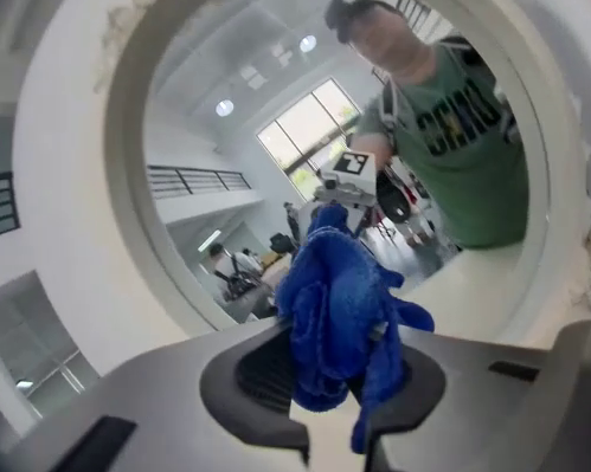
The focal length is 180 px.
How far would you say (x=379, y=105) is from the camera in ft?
1.520

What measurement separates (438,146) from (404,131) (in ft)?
0.392

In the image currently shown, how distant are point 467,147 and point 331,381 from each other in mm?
586

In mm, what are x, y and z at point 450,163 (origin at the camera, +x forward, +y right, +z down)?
(380, 442, -208)

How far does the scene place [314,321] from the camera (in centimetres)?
8.9

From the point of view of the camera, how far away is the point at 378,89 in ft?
11.667

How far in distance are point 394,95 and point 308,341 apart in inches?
25.41

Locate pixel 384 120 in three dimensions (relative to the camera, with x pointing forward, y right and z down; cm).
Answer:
(46.4, 27.7, -37.4)

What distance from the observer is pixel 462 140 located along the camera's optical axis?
31.8 cm

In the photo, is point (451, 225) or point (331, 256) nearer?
point (331, 256)

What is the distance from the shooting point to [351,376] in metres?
0.078

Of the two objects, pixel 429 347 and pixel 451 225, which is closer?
pixel 429 347

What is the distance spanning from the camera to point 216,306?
0.232m

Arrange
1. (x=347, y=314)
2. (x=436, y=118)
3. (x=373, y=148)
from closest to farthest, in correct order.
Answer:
(x=347, y=314) < (x=436, y=118) < (x=373, y=148)

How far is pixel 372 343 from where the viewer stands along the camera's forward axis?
7.5cm

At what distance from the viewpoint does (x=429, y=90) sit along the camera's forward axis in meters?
0.314

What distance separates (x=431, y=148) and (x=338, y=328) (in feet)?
1.911

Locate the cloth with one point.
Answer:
(335, 297)
